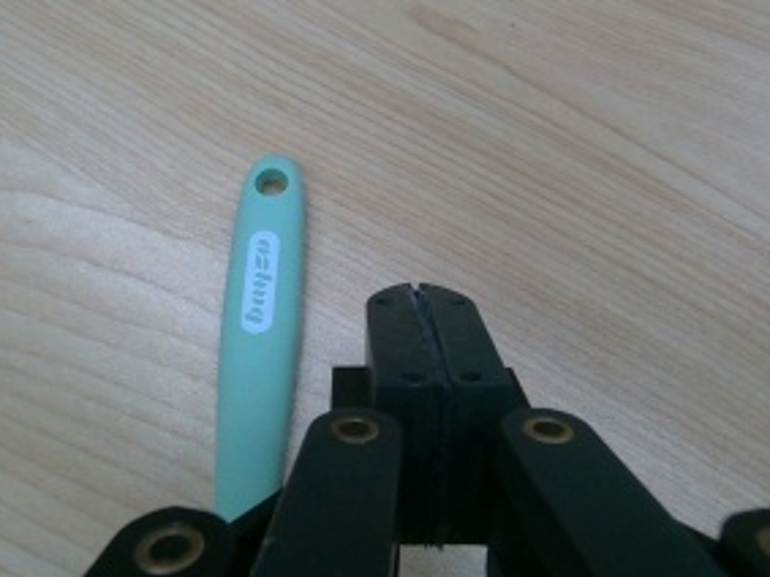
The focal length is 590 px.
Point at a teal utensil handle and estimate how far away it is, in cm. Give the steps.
Location: (265, 259)
Opposite edges: (221, 334), (297, 341)
Apparent size = sqrt((297 - 221)**2 + (341 - 334)**2) = 76 px
Physical size ~ 1.7 cm
Depth = focal length * physical size / apparent size = 590 * 1.7 / 76 = 13.2 cm
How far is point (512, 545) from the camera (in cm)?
7.0
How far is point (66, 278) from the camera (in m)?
0.141
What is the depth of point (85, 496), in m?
0.125
